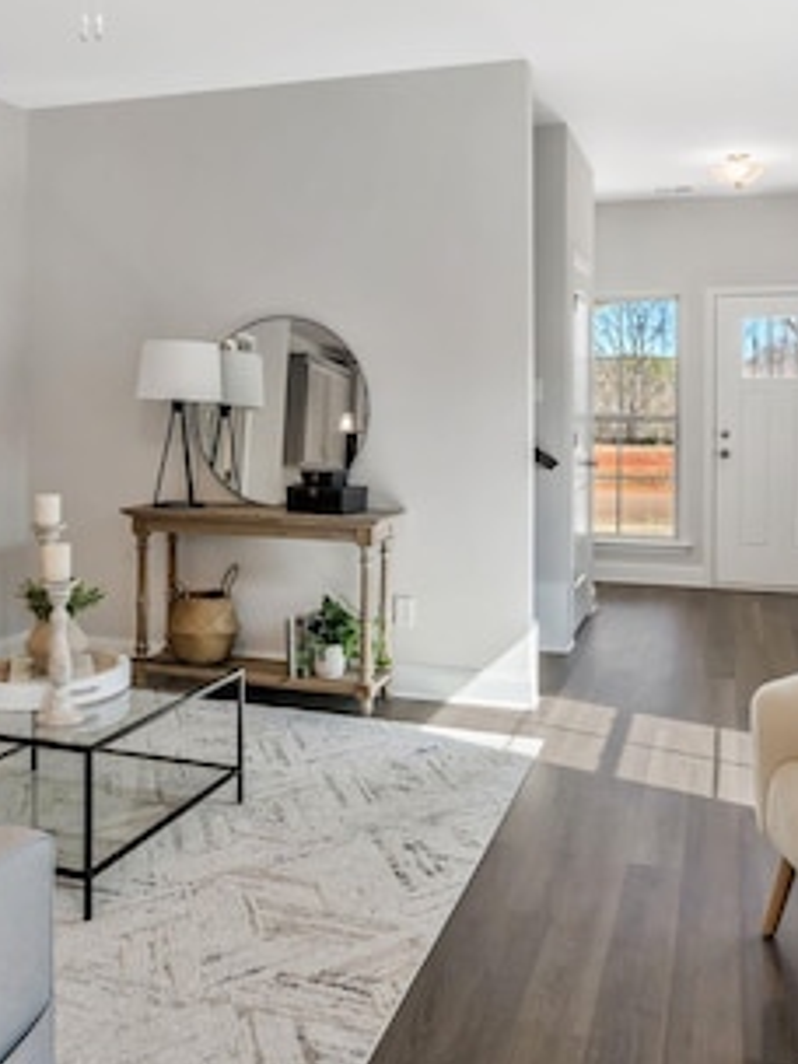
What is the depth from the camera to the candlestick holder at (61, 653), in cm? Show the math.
Edge pixels: (60, 580), (60, 728)
Actual size across the line of sight ≈ 38.5 cm
Size in the image = 728 - 580 = 148 px
Focal length ≈ 1000 px
Distance from the camera = focal length * actual size / size in the image = 1000 * 38.5 / 148 = 260.1 cm
